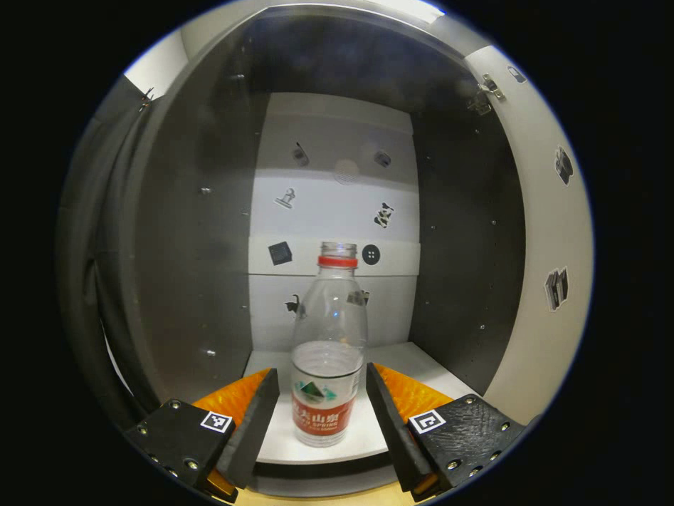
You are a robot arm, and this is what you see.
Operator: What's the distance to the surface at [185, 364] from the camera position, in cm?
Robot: 12 cm
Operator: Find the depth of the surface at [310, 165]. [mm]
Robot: 389 mm
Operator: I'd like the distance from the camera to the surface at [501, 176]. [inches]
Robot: 9 in
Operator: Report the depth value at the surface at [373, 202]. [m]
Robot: 0.41 m
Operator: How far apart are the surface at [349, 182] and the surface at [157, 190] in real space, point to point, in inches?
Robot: 14 in
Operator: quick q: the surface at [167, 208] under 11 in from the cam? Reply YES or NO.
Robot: YES
